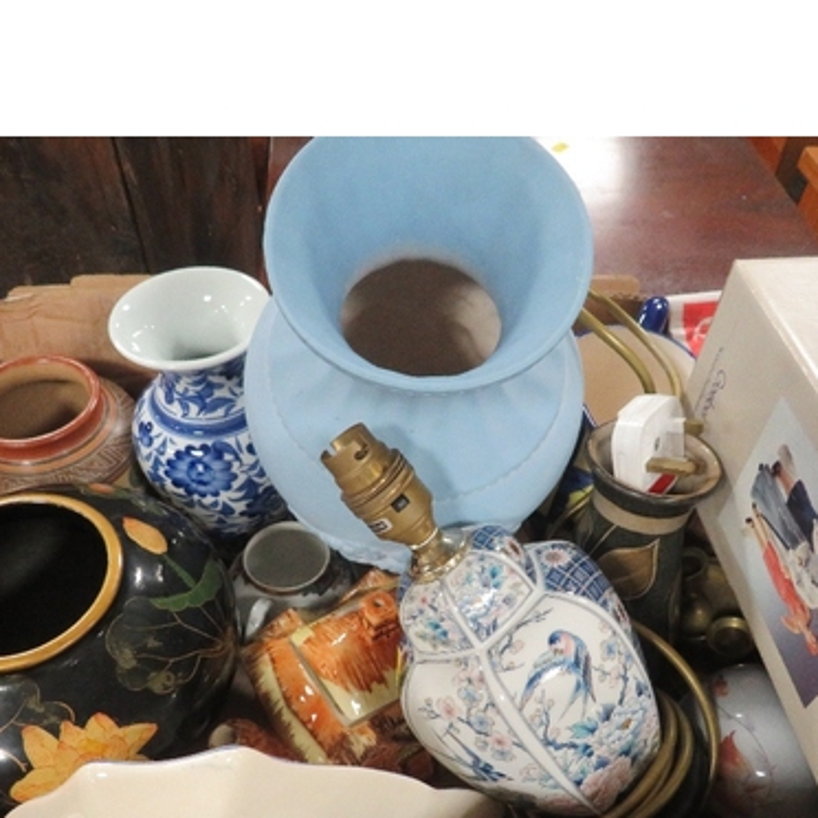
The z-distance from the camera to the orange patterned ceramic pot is 81 cm.
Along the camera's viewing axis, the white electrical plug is 68 cm out.
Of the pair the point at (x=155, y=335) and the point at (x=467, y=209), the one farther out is the point at (x=155, y=335).
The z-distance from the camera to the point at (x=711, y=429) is 73 cm.
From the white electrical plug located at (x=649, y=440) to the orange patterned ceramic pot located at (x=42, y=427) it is 39 cm.
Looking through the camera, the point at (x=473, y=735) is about 62 cm away.
